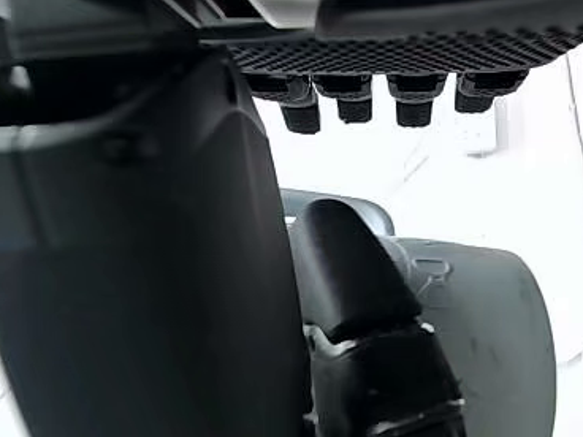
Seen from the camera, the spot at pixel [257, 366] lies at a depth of 6.4 cm.
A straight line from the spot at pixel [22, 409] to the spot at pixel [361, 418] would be 4.3 cm long.
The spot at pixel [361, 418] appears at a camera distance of 7.2 cm.
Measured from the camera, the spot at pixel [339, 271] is 8.7 cm away.
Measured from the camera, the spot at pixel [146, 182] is 5.2 cm away.
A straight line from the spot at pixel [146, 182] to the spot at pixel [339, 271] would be 4.4 cm long.
